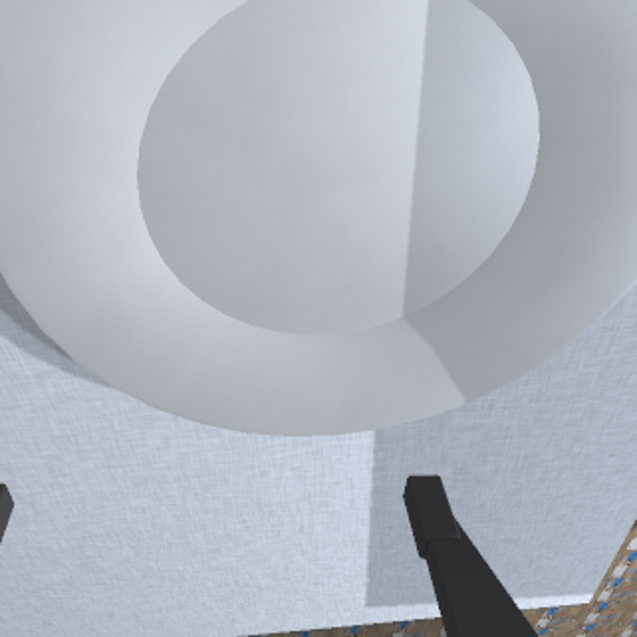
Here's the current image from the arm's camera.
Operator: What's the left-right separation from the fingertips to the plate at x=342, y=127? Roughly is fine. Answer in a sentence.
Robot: Lining my fingers up with the plate at x=342, y=127 takes a sideways move of 4 centimetres right.
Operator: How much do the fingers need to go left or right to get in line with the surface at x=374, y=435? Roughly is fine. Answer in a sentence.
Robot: The TCP must translate sideways to align with the surface at x=374, y=435, by 8 centimetres right.
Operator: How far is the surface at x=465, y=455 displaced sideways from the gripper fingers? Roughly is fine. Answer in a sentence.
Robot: With respect to the gripper tips, the lateral displacement of the surface at x=465, y=455 is 13 centimetres right.
